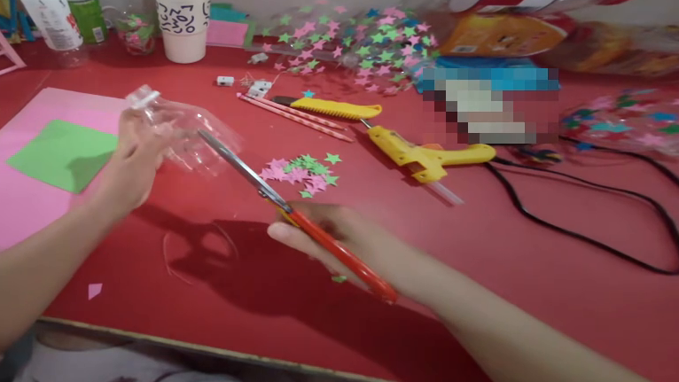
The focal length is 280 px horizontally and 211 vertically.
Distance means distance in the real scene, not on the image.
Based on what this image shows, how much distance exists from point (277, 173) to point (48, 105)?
0.372m

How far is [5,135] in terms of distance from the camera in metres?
0.226

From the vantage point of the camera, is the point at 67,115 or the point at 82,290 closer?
the point at 82,290

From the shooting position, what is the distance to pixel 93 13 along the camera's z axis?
0.271m

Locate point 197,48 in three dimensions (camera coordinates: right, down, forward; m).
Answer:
(-0.194, -0.305, 0.387)

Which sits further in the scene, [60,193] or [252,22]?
[252,22]

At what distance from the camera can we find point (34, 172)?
0.234m

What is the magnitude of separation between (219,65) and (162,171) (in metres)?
0.286

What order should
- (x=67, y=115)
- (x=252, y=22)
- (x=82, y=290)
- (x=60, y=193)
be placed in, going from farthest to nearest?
1. (x=252, y=22)
2. (x=67, y=115)
3. (x=60, y=193)
4. (x=82, y=290)

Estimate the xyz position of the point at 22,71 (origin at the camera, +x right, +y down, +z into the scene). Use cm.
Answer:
(-49.3, -25.2, 26.7)

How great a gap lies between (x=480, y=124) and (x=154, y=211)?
47.3cm

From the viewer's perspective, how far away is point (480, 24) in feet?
1.676

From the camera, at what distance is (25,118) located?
0.807 feet

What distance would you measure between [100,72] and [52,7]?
0.144 m

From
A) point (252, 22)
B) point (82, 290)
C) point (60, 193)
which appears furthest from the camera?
point (252, 22)

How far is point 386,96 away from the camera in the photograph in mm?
505

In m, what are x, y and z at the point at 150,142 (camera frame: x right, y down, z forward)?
(-0.135, -0.044, 0.191)

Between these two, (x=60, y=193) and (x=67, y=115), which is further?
(x=67, y=115)

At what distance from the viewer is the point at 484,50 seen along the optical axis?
565 millimetres

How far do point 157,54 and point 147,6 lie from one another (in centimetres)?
10.9

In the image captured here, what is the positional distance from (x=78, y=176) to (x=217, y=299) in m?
0.239

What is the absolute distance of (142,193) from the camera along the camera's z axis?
0.217m

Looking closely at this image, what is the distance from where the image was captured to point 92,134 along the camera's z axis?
28.5 centimetres
